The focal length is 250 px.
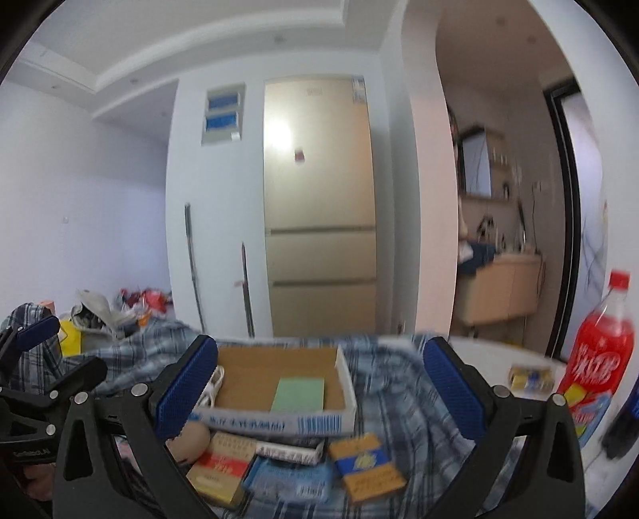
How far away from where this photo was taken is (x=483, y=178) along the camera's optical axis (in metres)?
1.549

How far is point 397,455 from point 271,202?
3.537 ft

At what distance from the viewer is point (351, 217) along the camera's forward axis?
3.640ft

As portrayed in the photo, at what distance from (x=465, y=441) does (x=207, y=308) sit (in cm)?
184.7

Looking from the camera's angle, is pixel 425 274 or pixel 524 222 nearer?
pixel 425 274

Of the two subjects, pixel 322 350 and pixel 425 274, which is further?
pixel 425 274

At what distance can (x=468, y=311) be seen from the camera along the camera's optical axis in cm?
126.3

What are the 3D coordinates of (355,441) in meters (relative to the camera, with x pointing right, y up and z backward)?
(0.041, -0.194, -0.220)

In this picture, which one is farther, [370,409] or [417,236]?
[417,236]

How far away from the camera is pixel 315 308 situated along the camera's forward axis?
117.2 centimetres

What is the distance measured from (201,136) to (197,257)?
927mm

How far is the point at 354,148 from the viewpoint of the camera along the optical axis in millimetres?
1058

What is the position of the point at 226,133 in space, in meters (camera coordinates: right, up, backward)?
(-0.671, 0.977, -1.516)

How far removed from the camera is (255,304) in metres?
1.712

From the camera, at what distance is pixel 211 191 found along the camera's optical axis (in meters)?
1.589

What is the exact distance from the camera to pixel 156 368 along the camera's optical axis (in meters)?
0.332

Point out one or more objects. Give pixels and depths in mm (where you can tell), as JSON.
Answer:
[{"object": "red soda bottle", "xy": [599, 351]}, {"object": "white table", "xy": [499, 351], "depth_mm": 388}, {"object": "box", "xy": [320, 423], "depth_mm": 235}]

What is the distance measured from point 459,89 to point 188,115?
2250 millimetres
